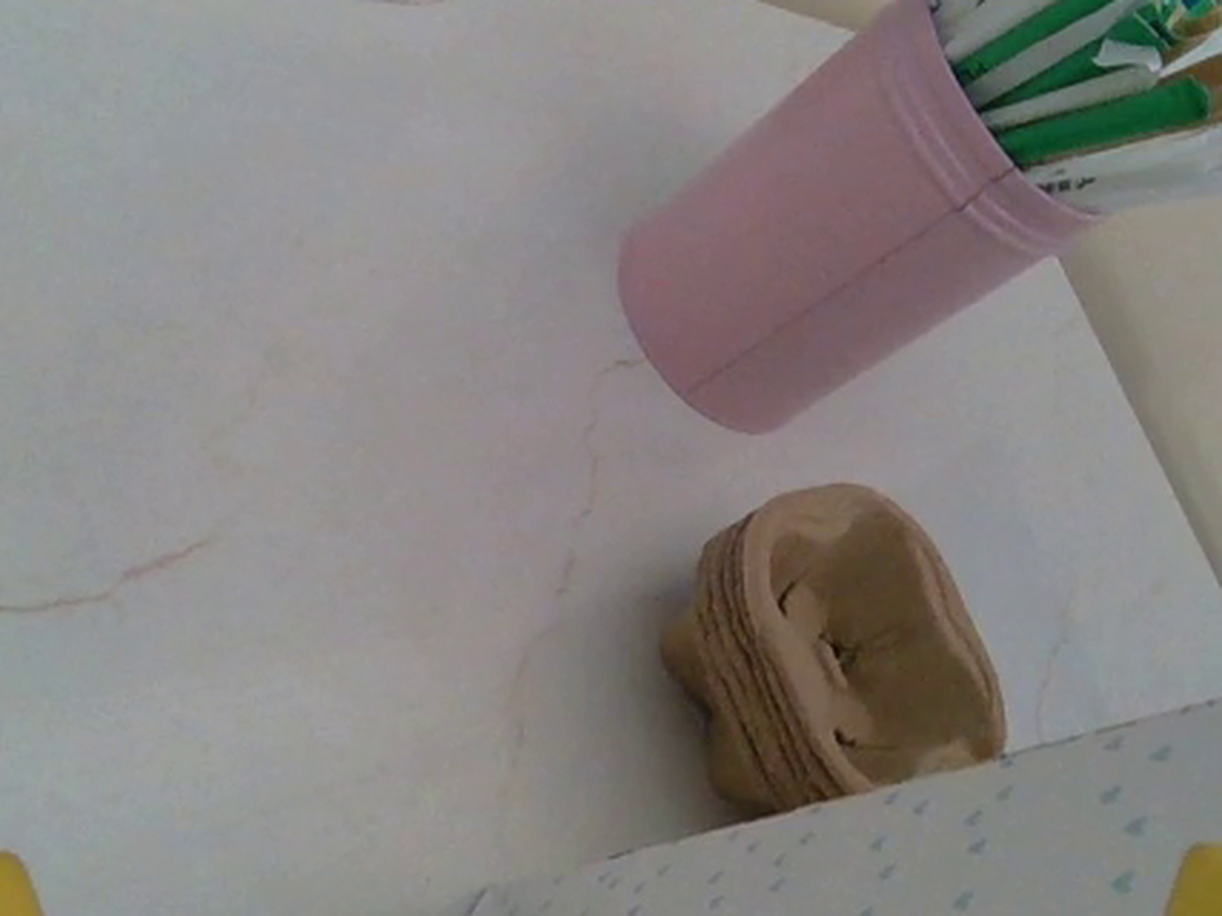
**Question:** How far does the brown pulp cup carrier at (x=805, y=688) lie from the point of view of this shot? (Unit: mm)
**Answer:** 318mm

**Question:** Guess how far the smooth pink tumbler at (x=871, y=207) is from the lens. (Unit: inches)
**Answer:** 14.6in

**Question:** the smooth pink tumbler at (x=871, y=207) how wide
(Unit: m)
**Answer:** 0.095m

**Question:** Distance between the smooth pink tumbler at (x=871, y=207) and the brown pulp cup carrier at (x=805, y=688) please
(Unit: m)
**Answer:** 0.161m

